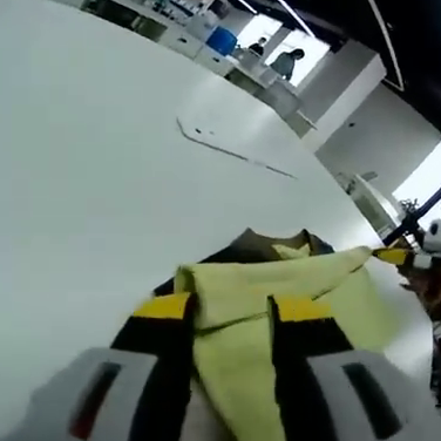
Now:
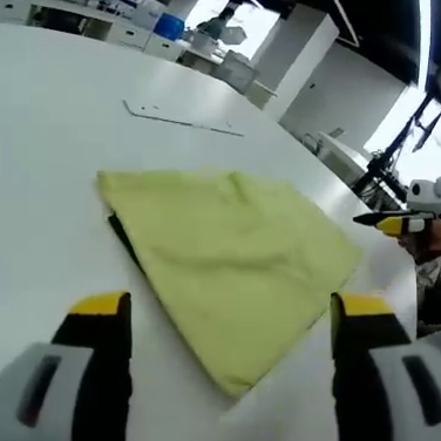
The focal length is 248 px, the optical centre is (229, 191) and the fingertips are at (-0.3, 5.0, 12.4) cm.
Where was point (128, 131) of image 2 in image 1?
[176, 152]
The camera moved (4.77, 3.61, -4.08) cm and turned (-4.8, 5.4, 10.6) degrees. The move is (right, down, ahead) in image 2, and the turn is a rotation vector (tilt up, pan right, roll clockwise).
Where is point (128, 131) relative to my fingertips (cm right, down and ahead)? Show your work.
Same point in image 1: (176, 152)
Lens distortion: too large to triangulate
Depth by eye ≈ 31.5 cm
Right of the camera ≈ -13.9 cm
Down from the camera ≈ -8.2 cm
From the fingertips = (right, down, depth) − fingertips = (-13.9, -8.2, 31.5) − (-0.3, 5.0, 12.4) = (-13.6, -13.2, 19.1) cm
Between the fingers? no
